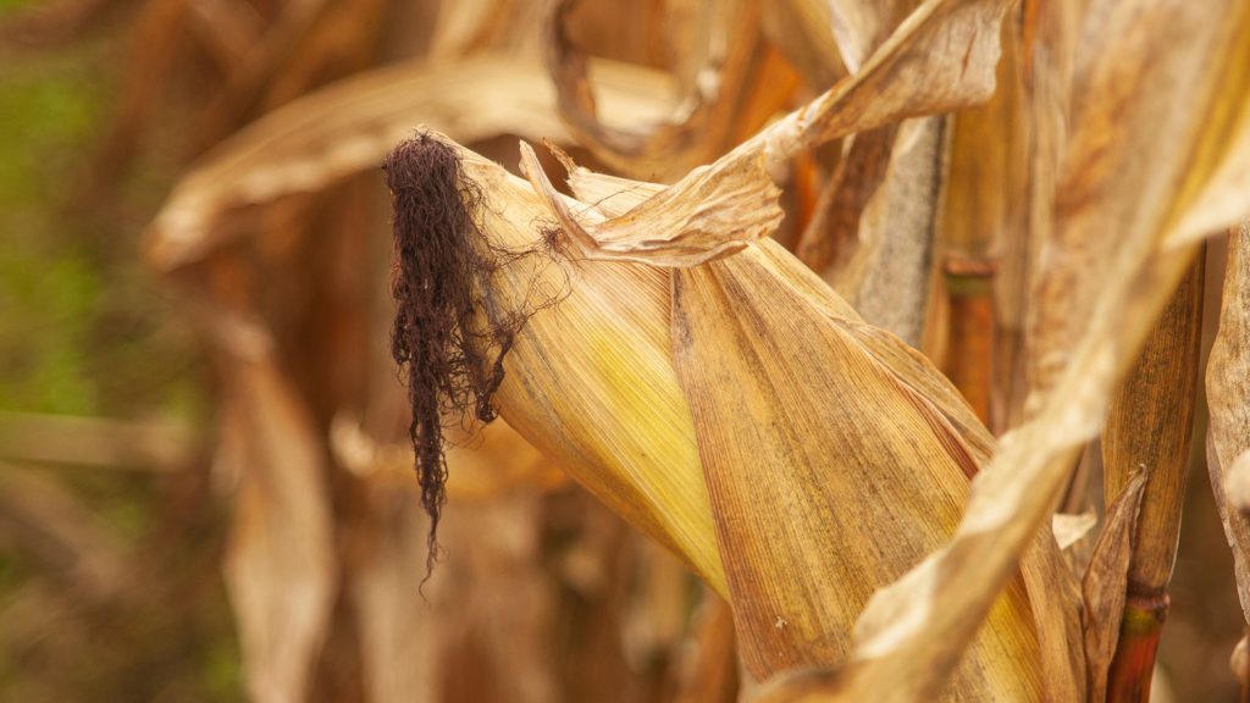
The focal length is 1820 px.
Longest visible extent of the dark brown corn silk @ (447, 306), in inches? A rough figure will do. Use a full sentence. The longest measurement of the dark brown corn silk @ (447, 306) is around 4 inches.
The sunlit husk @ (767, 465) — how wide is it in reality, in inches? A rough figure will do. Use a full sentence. The estimated width of the sunlit husk @ (767, 465) is 3 inches.
